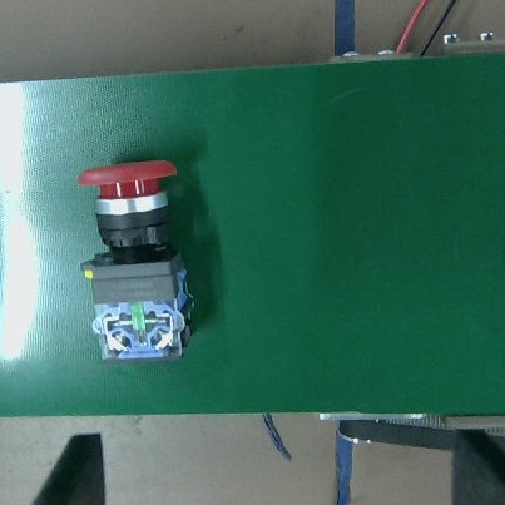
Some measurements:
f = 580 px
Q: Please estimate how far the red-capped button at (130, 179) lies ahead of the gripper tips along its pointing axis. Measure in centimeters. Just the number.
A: 8
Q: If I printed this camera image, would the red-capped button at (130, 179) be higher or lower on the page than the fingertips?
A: higher
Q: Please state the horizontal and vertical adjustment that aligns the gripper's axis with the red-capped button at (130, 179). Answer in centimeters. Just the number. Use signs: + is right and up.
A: (-5, 7)
